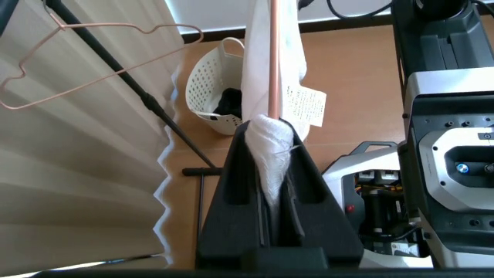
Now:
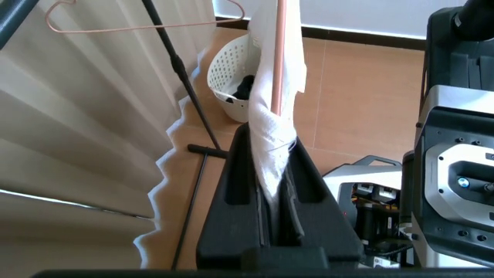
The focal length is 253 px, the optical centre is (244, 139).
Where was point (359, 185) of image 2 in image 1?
[360, 174]
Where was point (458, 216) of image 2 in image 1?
[466, 206]
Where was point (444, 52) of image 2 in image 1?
[413, 36]
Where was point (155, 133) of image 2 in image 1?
[145, 167]
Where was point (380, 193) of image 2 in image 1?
[383, 177]
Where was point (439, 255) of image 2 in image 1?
[456, 254]
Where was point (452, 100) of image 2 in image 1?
[433, 85]
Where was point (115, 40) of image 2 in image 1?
[82, 87]
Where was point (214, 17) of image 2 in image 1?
[181, 36]
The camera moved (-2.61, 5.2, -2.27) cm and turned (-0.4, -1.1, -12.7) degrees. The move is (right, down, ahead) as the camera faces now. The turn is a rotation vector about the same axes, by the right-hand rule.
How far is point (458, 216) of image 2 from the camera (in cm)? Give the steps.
Same point in image 1: (466, 206)
Lens distortion: small
With the camera's turn undone = (466, 206) rotated by (0.4, 1.1, 12.7) degrees = (454, 254)
Shift in y = 254 - 216 = 38 px
Pixels from centre = 254 - 139 = 115 px
Depth = (focal length * move down - pixels from centre * move ahead) / shift = (253 * 5.2 - 115 * (-2.27)) / 38 = (1315.6 - (-261.05)) / 38 = 1576.65 / 38 = 41.5 cm
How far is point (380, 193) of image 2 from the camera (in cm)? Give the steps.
Same point in image 1: (383, 177)
Lens distortion: small
With the camera's turn undone = (383, 177) rotated by (0.4, 1.1, 12.7) degrees = (377, 206)
Shift in y = 206 - 193 = 13 px
Pixels from centre = 206 - 139 = 67 px
Depth = (focal length * move down - pixels from centre * move ahead) / shift = (253 * 5.2 - 67 * (-2.27)) / 13 = (1315.6 - (-152.09)) / 13 = 1467.69 / 13 = 112.9 cm
